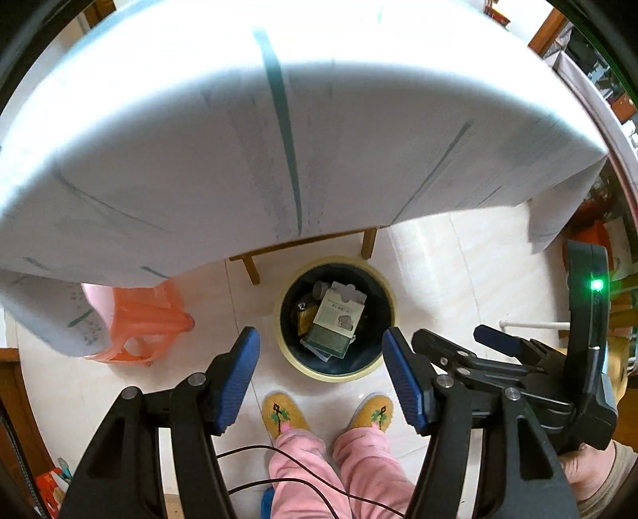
What is the distance between pixel (381, 385) and pixel (396, 311), measured point to point, in mm?
333 mm

how far is pixel (459, 228) from pixel (239, 176) in real life
(in mm)
895 mm

i need the depth for pixel (396, 311)
(in mm)
459 mm

What's the camera depth reading for pixel (459, 228), in mm?
790 mm

